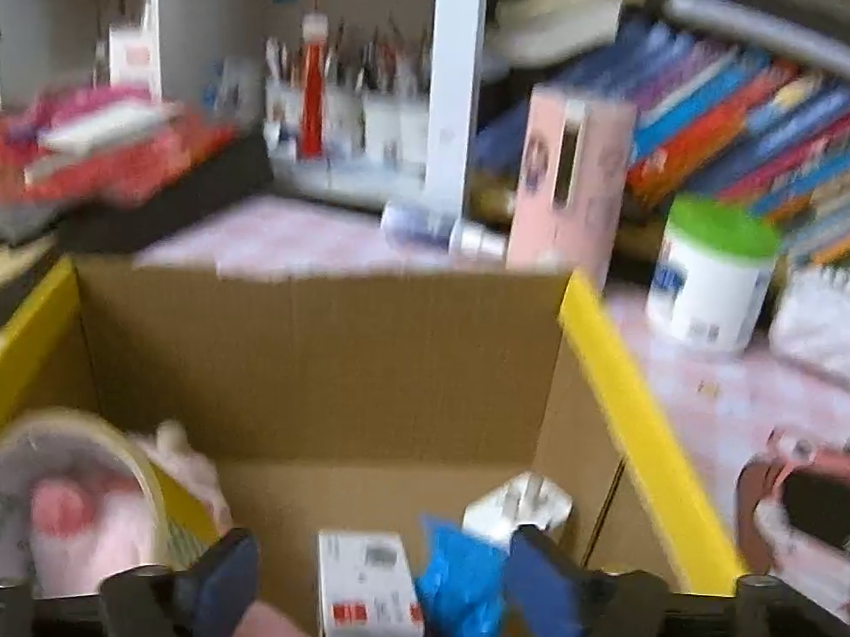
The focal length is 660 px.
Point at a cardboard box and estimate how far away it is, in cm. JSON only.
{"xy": [371, 613], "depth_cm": 19.4}
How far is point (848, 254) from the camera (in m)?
0.520
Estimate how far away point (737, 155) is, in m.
0.540
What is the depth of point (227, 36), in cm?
81.9
